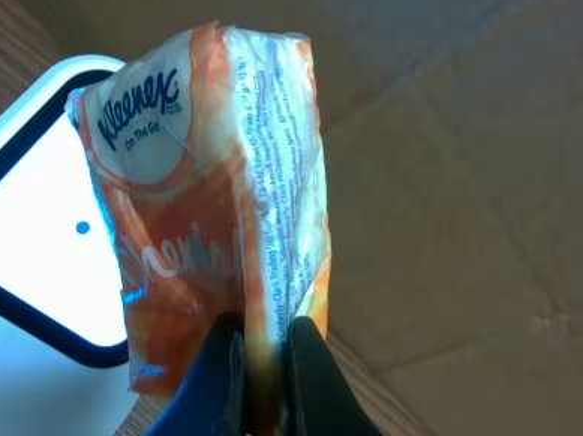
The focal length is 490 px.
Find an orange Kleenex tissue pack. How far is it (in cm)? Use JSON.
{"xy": [198, 123], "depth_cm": 8.9}
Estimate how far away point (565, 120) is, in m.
0.20
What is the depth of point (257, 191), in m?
0.09
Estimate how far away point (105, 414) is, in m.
0.15
